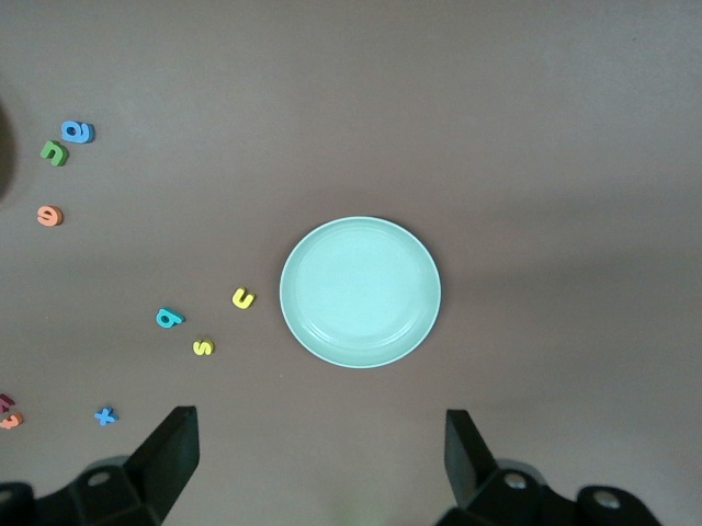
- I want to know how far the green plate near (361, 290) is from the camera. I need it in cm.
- 54.4 centimeters
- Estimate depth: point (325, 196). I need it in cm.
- 51.5 centimeters
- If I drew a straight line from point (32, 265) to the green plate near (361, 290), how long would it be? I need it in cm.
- 43.6 centimeters
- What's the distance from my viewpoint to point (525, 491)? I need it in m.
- 0.100 meters
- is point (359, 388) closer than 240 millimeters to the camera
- No
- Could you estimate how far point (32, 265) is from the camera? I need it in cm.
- 55.6 centimeters
